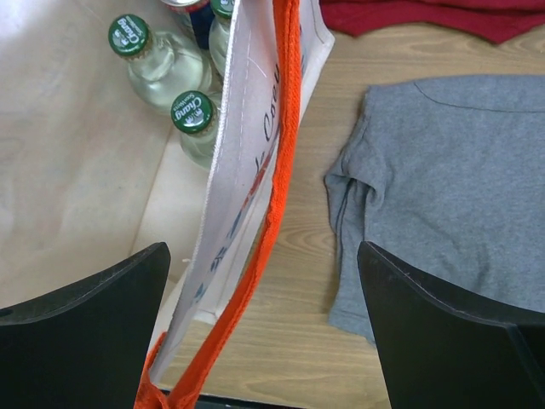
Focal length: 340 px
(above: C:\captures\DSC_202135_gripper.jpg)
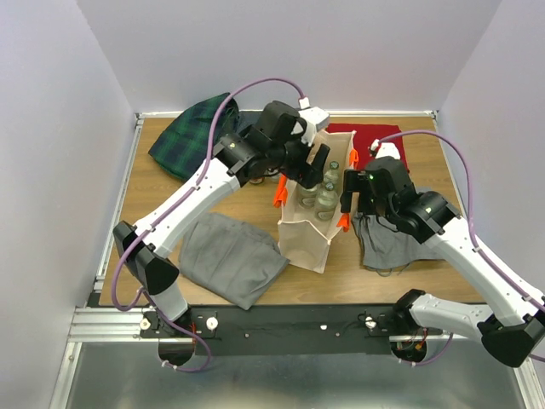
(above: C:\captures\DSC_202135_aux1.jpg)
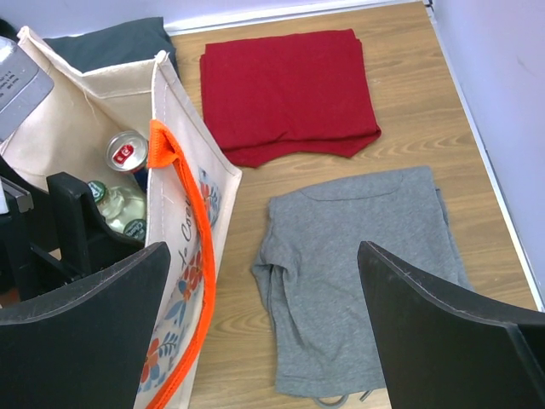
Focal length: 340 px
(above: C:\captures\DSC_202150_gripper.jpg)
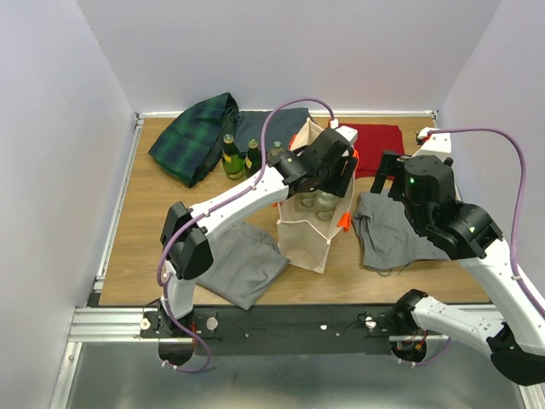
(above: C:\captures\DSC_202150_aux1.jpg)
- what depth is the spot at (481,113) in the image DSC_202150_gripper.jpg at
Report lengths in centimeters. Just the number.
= 53.5
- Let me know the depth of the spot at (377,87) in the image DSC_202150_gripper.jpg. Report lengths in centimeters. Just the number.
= 55.5
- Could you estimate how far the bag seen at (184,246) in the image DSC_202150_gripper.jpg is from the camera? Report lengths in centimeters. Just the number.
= 29.0
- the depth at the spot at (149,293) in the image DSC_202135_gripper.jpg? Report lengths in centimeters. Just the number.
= 12.7
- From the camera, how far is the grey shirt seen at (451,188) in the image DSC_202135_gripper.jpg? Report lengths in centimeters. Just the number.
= 31.9
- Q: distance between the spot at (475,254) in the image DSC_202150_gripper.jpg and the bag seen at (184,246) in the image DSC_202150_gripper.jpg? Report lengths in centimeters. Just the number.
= 39.4
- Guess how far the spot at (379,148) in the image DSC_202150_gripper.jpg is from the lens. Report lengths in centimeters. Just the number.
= 51.8
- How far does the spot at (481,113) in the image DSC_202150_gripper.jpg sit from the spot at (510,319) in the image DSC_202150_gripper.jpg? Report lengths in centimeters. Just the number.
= 58.0
